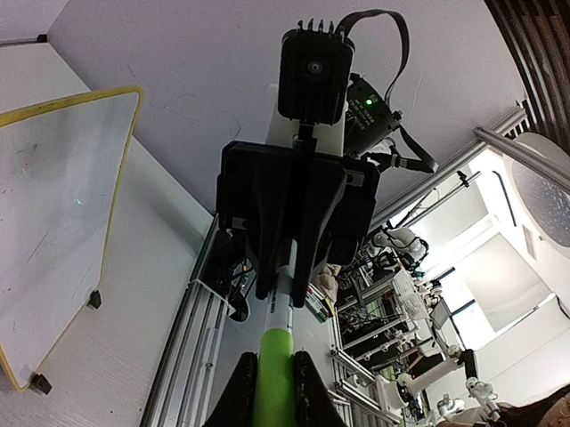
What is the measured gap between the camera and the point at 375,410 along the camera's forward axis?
2.606 ft

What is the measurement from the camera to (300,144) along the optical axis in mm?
194

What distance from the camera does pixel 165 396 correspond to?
37.2 cm

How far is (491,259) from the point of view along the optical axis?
14.081 feet

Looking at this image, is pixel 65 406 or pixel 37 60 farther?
pixel 37 60

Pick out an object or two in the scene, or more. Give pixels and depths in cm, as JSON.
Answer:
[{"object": "bright green cap", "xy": [274, 374], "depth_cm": 7.6}]

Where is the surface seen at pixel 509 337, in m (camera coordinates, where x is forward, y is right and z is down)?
(3.391, 3.548, 1.976)

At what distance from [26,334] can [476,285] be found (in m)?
5.565

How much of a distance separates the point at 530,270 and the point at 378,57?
499.0 cm

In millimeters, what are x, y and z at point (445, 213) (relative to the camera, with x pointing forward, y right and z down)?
(4327, 2679, 91)

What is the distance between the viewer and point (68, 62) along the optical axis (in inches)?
24.62

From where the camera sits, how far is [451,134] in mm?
720

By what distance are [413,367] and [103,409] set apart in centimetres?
443.9

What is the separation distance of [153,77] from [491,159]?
4473mm

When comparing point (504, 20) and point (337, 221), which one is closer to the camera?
point (337, 221)

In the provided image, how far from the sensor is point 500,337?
352.1cm

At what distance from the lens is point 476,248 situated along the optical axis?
4628 mm
